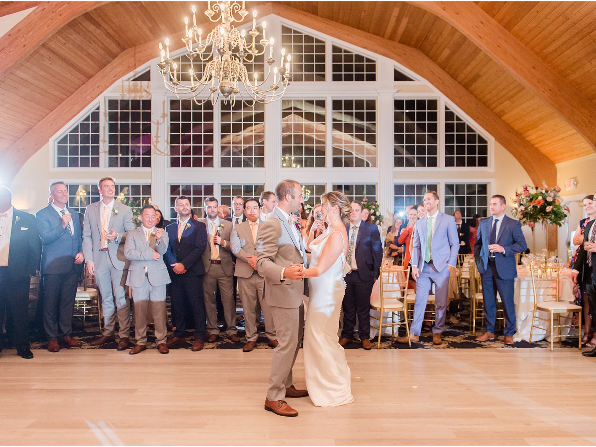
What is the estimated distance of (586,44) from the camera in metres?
7.17

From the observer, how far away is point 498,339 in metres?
5.50

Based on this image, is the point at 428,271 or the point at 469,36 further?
the point at 469,36

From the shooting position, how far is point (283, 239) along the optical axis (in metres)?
3.23

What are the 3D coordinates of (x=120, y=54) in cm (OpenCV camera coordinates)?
(-418, -399, 1074)

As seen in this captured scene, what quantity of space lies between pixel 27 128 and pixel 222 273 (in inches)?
314

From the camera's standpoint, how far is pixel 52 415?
10.6 ft

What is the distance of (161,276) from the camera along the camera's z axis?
4.94 metres

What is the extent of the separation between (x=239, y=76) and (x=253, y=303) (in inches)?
132

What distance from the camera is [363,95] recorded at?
11.2 metres

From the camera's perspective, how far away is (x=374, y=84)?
36.5 feet

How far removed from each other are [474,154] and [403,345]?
297 inches

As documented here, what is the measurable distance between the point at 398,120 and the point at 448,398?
876 centimetres

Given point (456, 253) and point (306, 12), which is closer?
point (456, 253)

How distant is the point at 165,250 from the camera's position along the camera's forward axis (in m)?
5.03

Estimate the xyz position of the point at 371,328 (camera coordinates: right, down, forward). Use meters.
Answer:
(0.88, 1.26, 5.56)

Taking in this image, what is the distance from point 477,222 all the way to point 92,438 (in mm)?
9162

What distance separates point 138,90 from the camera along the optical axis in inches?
436

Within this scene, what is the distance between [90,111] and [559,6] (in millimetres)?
9831

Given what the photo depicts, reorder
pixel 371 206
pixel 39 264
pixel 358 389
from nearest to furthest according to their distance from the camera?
pixel 358 389 < pixel 39 264 < pixel 371 206

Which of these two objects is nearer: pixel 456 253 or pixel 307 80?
pixel 456 253

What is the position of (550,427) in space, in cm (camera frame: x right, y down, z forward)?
(168, 136, 308)

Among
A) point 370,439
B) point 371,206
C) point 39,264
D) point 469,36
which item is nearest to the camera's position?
point 370,439
